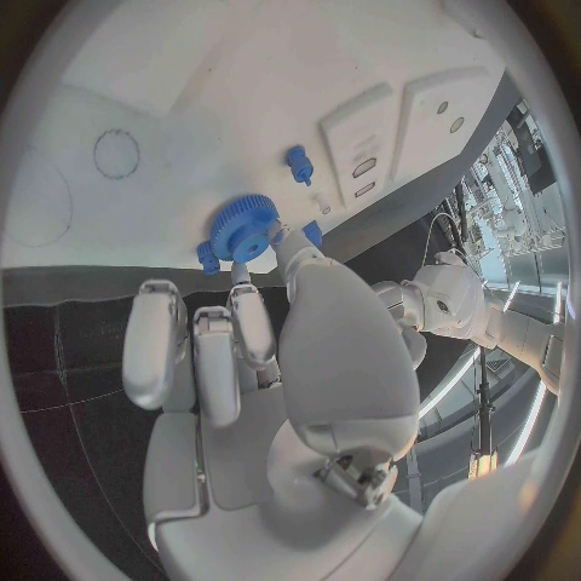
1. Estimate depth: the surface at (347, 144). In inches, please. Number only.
3.6
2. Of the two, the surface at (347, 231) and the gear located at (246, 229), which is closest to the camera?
gear located at (246, 229)
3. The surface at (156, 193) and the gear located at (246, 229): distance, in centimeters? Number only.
6.6
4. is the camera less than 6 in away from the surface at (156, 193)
Yes
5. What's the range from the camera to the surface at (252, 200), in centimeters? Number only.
11.1
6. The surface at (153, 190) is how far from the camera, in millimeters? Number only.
67
